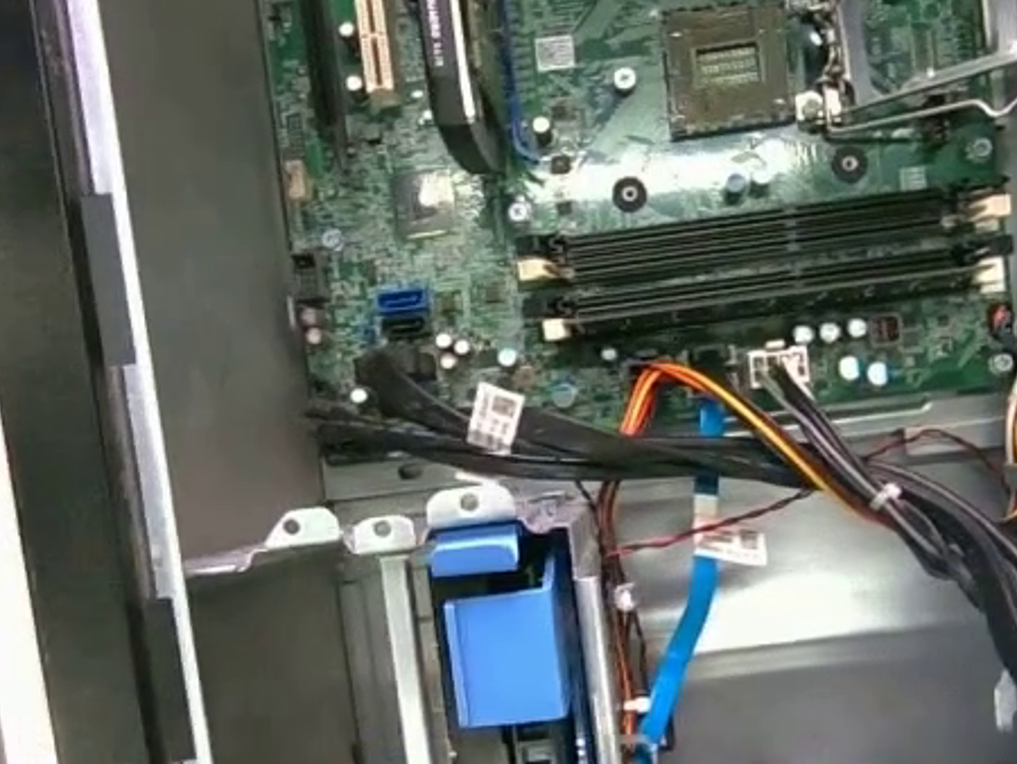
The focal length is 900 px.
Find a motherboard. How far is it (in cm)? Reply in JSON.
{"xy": [570, 170], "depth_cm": 31.1}
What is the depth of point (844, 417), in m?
0.316
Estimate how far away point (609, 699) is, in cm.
19.1
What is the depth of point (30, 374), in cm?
16.4
